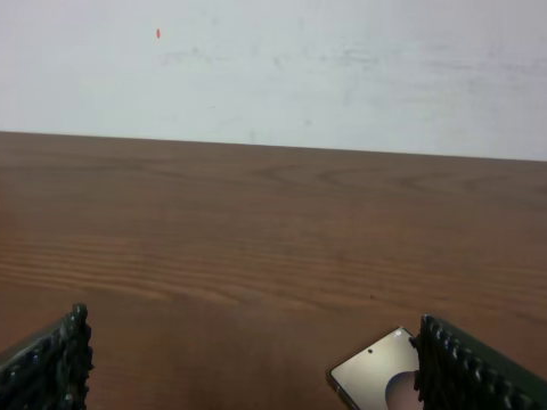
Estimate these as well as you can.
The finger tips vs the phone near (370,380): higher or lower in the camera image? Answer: In the camera image, the finger tips appear higher than the phone near (370,380).
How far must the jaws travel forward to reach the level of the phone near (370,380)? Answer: About 10.5 cm, forward only.
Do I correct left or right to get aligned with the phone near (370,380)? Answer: Looks like right.
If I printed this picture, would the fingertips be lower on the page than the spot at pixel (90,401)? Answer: No.
